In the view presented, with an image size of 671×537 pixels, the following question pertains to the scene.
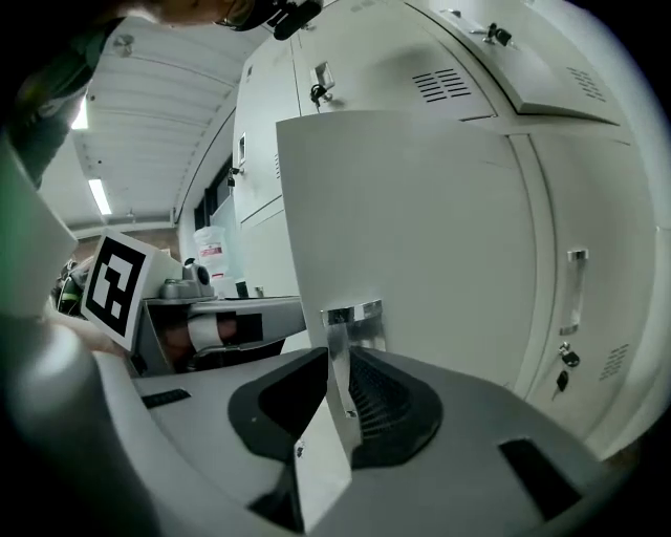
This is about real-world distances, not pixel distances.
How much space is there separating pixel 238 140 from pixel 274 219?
1.137 feet

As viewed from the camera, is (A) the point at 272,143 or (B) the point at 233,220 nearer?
(A) the point at 272,143

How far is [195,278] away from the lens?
112 millimetres

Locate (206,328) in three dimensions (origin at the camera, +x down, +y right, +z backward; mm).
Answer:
(38, -84, -81)

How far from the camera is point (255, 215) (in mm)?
343

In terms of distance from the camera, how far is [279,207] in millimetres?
295

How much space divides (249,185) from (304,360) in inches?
16.60

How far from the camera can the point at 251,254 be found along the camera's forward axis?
0.375m

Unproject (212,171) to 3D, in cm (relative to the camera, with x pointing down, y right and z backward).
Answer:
(-158.3, -200.7, -193.2)

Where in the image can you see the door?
(410, 231)

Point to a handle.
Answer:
(574, 290)

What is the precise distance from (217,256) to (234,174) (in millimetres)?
1213

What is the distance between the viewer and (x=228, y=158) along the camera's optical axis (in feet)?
5.914

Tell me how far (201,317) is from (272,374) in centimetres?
6.1

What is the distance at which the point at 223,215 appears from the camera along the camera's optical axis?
205.1 cm

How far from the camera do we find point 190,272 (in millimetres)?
111

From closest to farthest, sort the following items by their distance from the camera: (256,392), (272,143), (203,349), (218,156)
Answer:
(256,392) < (203,349) < (272,143) < (218,156)

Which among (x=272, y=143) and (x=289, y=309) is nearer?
(x=289, y=309)

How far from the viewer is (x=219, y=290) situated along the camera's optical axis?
117.8 cm
